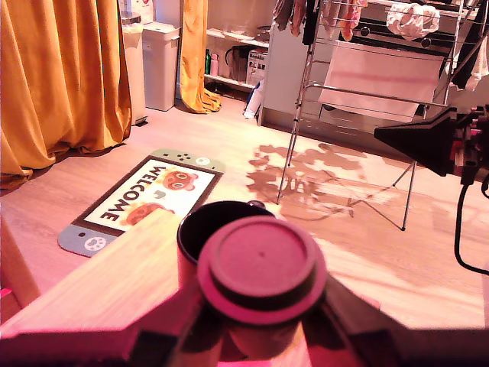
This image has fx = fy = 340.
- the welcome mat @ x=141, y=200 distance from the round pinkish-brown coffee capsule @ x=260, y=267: 1.63 m
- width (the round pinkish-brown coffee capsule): 0.03 m
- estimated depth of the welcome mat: 1.63 m
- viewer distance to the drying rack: 1.56 m
